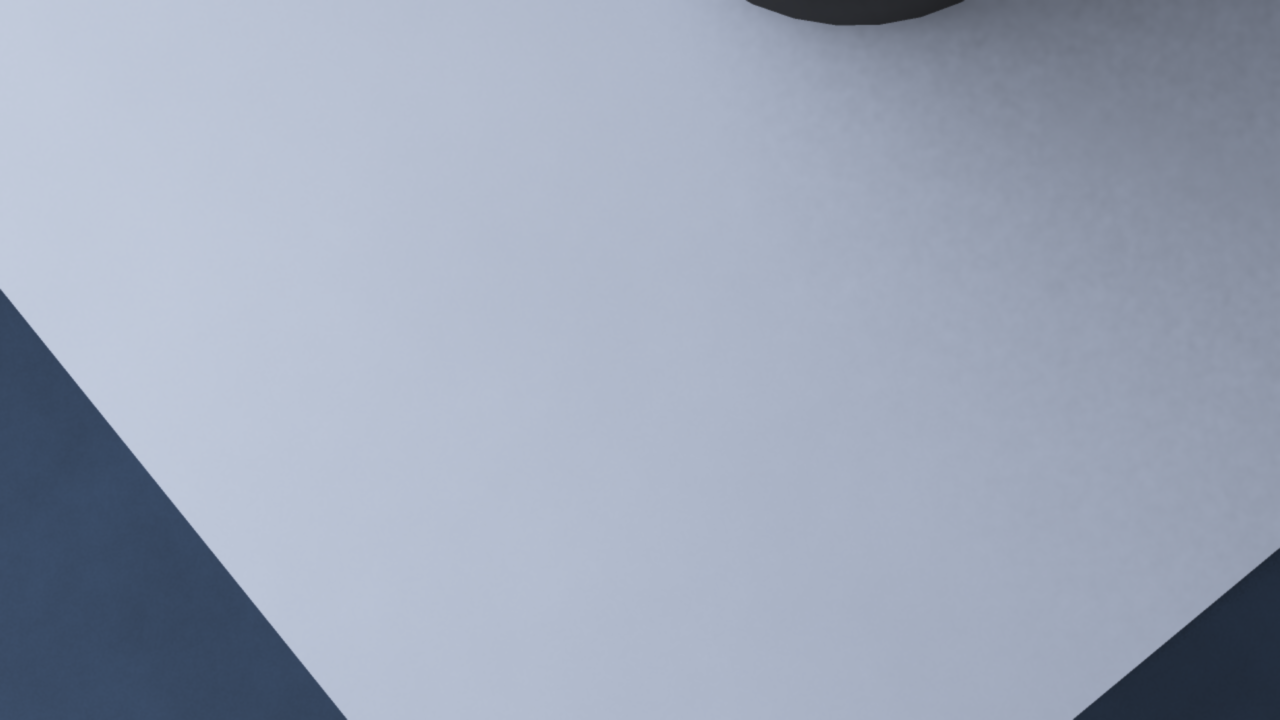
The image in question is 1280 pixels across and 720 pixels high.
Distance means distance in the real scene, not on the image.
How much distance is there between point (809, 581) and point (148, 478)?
12.66 inches

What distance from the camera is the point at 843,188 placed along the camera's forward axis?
70.0cm

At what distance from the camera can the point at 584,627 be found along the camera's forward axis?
27.17 inches

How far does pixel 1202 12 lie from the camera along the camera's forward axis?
704 mm

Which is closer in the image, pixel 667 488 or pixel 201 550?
pixel 667 488

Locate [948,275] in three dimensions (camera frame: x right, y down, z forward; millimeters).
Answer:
(55, -15, 698)

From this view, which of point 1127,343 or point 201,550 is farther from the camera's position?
point 201,550

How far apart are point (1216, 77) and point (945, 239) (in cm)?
5.7

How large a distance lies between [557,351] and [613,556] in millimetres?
38

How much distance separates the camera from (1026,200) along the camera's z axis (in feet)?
2.295

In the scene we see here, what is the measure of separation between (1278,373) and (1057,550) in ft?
0.165

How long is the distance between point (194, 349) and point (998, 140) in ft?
0.483

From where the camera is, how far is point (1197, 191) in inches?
27.54

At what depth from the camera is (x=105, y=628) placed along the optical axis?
97.0 cm

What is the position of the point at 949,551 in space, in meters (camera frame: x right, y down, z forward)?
(0.054, 0.034, 0.692)

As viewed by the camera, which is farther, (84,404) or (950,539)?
(84,404)

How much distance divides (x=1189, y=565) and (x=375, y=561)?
143 millimetres

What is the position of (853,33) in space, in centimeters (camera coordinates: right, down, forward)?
(3.8, -5.8, 70.3)

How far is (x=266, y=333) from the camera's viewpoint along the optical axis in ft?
2.286

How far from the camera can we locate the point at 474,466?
0.694 metres

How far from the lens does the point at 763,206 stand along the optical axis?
0.699 m
